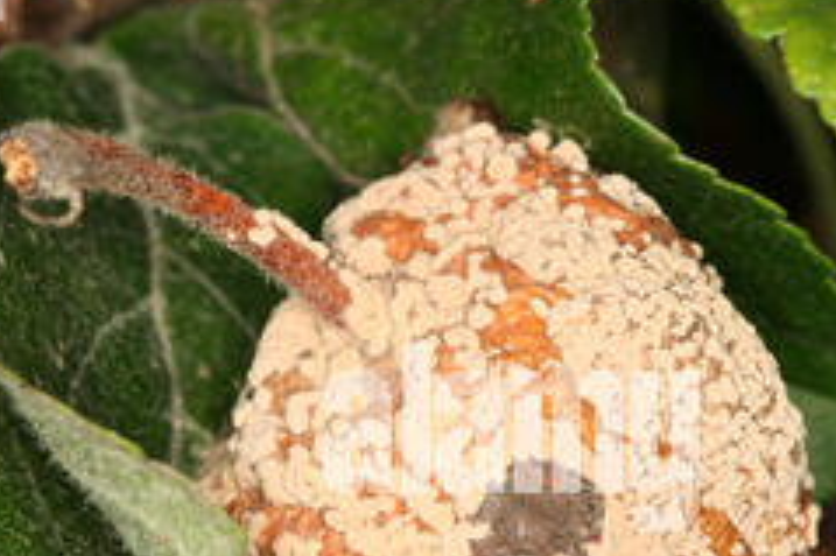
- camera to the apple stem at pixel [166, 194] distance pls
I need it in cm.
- 19.4 centimetres
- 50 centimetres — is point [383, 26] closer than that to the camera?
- Yep
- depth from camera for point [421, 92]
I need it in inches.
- 8.6 inches
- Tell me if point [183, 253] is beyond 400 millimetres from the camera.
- Nope
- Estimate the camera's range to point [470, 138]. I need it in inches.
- 8.2 inches
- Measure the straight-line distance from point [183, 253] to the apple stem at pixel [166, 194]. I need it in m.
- 0.023 metres
